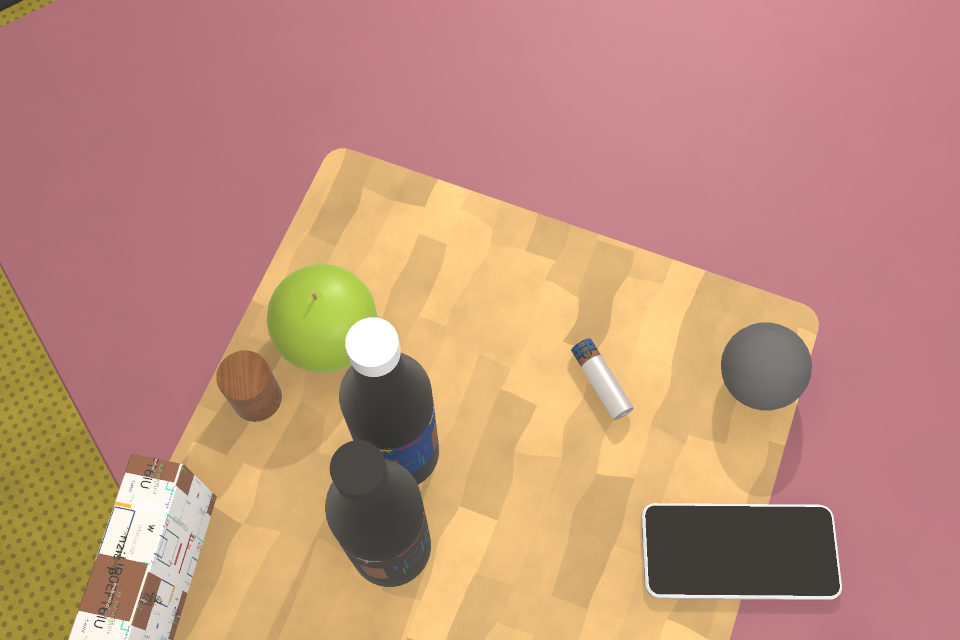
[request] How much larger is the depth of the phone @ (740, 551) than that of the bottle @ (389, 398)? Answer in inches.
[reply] 5 in.
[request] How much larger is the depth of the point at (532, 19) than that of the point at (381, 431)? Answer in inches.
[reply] 12 in.
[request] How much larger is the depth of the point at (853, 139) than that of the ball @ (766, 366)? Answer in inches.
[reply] 6 in.
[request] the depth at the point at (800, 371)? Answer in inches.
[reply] 30 in.
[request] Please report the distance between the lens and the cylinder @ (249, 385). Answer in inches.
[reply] 30 in.
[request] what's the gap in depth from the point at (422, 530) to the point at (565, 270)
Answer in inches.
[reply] 7 in.
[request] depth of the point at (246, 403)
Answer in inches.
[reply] 30 in.
